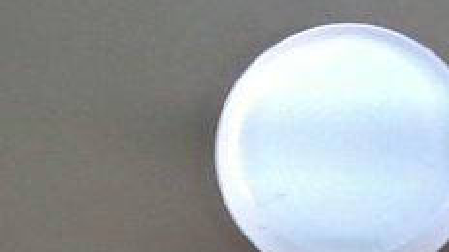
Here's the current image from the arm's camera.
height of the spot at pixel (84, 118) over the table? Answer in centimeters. Relative to the table, the height of the spot at pixel (84, 118) is 0.0 cm.
